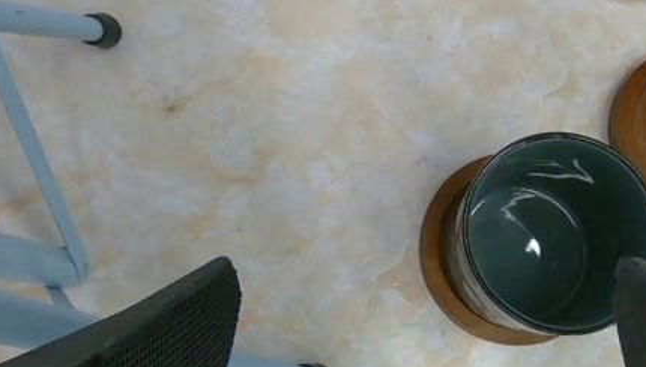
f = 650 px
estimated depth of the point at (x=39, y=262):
31.6 centimeters
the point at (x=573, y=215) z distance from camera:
34.6 centimeters
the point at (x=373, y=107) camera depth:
38.9 centimeters
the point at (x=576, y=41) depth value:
39.0 centimeters
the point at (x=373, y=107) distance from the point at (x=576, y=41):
13.5 centimeters
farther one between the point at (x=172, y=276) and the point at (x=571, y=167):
the point at (x=172, y=276)
